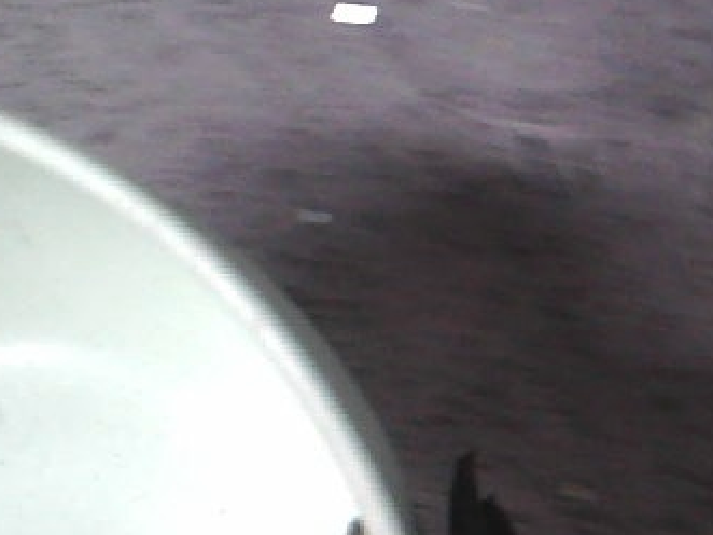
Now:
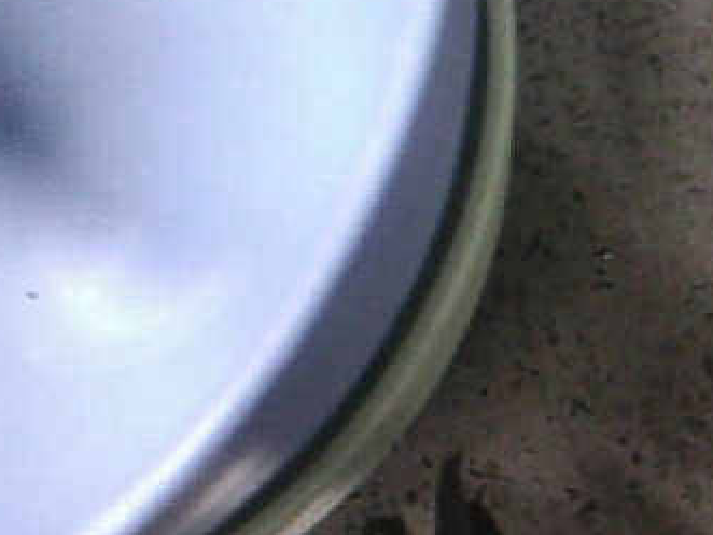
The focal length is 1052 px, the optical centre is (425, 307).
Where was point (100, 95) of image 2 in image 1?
out of view
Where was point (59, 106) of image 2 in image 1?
out of view
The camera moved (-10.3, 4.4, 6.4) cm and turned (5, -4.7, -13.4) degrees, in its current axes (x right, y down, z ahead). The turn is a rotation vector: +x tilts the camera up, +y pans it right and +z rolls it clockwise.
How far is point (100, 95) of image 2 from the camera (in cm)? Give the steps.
Match in image 1: out of view, so can't triangulate
Depth by eye ≈ 17.6 cm
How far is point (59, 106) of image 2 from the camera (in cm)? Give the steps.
Match in image 1: out of view, so can't triangulate
Depth by eye ≈ 17.7 cm
